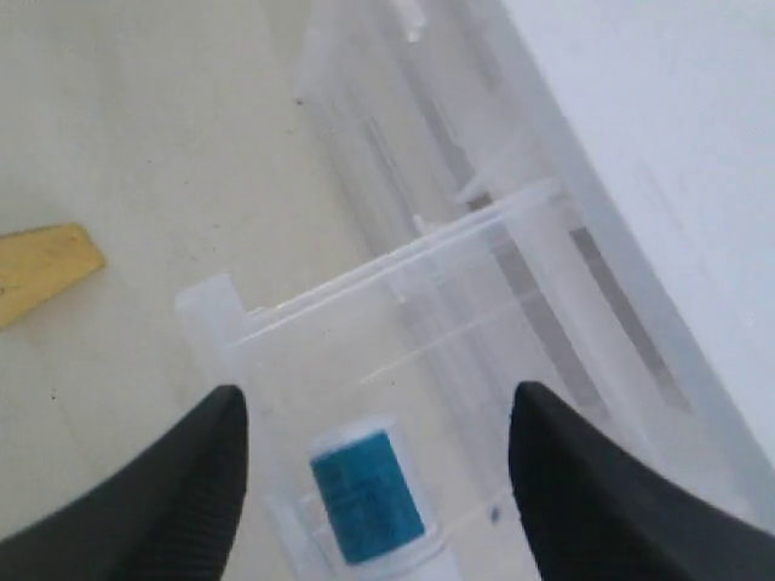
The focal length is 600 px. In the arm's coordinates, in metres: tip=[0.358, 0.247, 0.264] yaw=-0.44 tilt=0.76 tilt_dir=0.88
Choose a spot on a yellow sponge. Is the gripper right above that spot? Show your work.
Yellow sponge: at (42, 272)
Going straight down, the gripper lands at: (268, 476)
Offset right in the picture: about -0.143 m
Offset up in the picture: about 0.109 m
Picture right, in the arm's axes = (cos(yaw), sin(yaw)) = (cos(-0.44), sin(-0.44)) = (0.905, -0.426)
Picture up, in the arm's axes = (-sin(yaw), cos(yaw)) = (0.426, 0.905)
Move = offset right * picture right + offset up * picture up = -0.143 * (0.905, -0.426) + 0.109 * (0.426, 0.905) = (-0.083, 0.160) m
Goal = tip + move = (0.358, 0.247) + (-0.083, 0.160) = (0.275, 0.407) m
Distance to move = sqrt((-0.083)^2 + 0.160^2) = 0.180 m
Lined up (within 0.02 m)? 0.180 >= 0.02, so no
